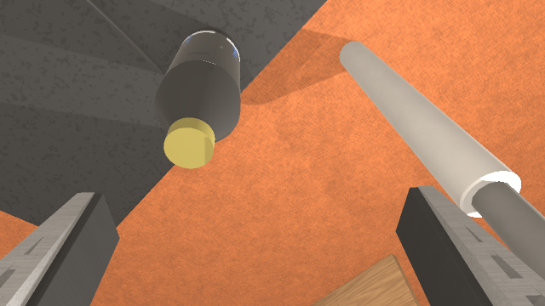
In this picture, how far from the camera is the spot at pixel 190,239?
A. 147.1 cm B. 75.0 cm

A

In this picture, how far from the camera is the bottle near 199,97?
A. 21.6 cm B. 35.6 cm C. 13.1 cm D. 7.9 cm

A

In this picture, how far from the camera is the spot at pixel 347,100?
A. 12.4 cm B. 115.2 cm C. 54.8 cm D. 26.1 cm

B

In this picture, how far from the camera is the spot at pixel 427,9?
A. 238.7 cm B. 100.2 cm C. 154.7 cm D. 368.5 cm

B

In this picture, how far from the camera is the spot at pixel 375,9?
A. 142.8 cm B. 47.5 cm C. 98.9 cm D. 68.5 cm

C

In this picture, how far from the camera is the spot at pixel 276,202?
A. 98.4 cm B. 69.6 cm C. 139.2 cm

C

